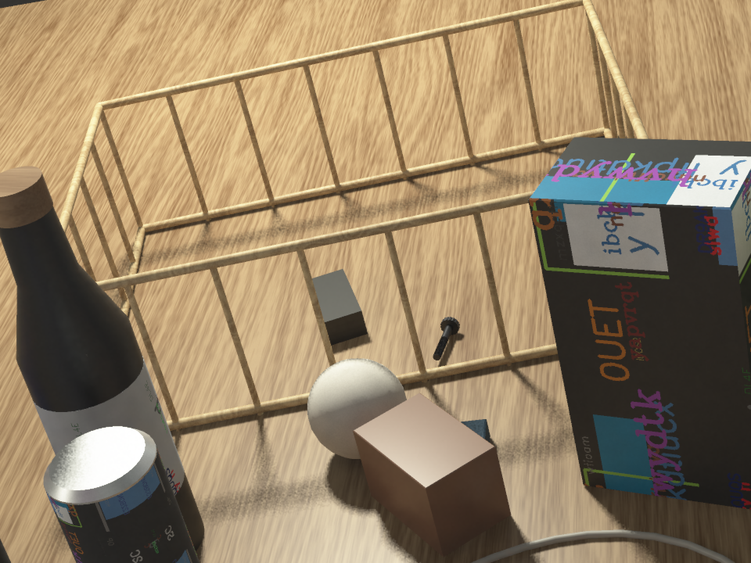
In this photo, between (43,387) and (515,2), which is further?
(515,2)

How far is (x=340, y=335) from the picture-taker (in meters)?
0.975

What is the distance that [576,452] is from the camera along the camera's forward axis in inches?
31.29

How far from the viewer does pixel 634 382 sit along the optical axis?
75.1 cm

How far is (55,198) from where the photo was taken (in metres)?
1.258

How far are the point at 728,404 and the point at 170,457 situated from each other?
0.950 ft

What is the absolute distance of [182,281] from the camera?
3.578ft

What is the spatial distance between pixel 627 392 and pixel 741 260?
0.102 m

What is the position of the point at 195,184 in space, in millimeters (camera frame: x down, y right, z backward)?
(-73, -135, -1146)

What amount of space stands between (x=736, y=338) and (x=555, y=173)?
0.115 m

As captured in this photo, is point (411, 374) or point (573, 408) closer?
point (573, 408)

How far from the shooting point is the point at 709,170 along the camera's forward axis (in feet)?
2.305

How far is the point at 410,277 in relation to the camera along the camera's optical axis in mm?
1026

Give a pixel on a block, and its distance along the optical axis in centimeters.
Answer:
[339,307], 97.9 centimeters

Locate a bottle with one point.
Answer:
(77, 338)

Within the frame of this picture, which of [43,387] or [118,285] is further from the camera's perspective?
[118,285]

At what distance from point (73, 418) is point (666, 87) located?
23.74 inches

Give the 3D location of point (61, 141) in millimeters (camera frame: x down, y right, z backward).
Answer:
(-124, -279, -1356)

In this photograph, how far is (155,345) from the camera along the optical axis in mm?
1025
